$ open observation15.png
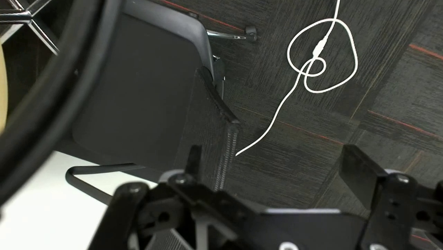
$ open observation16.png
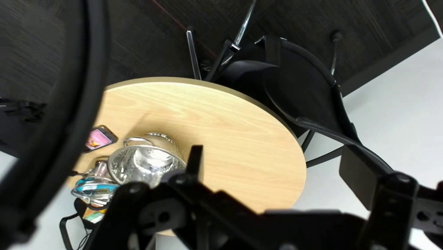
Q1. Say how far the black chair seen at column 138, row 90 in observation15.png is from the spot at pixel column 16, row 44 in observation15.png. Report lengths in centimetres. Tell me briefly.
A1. Straight line: 90.8 centimetres.

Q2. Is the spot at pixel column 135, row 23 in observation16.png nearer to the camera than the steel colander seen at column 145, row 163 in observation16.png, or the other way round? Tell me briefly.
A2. The steel colander seen at column 145, row 163 in observation16.png sits closer.

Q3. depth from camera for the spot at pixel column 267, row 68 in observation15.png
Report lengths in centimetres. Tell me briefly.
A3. I'd say 119.4 centimetres.

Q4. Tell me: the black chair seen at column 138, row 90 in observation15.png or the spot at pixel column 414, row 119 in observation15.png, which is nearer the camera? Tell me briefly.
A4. The nearer one is the black chair seen at column 138, row 90 in observation15.png.

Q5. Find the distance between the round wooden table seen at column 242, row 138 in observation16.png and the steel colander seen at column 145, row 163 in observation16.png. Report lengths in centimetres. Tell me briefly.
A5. Around 31.4 centimetres, point to point.

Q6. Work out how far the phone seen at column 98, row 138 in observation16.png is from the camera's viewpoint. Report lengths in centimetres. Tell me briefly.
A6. Somewhere near 78.8 centimetres.

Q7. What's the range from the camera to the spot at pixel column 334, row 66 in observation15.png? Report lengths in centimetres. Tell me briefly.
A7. 117.2 centimetres or so.

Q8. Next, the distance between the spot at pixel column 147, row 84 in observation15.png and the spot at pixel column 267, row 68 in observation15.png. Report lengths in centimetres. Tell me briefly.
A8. Approximately 62.5 centimetres.

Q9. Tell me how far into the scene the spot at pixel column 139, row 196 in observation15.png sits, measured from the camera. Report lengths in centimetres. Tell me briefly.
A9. Maybe 10.2 centimetres.

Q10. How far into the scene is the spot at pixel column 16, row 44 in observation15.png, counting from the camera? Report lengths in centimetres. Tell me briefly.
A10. Somewhere near 122.4 centimetres.

